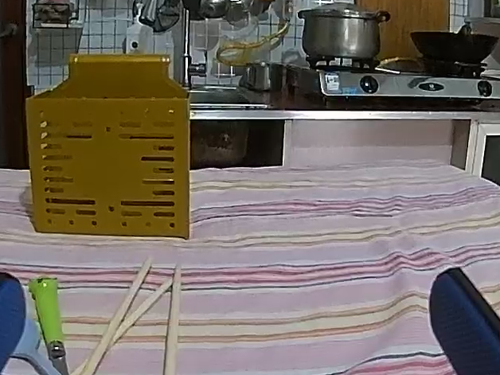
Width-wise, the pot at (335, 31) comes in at 0.23 meters.
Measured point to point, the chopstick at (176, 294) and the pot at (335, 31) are 1.20 meters apart.
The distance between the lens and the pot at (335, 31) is 1.41 meters.
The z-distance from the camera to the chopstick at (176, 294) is 0.34 meters.
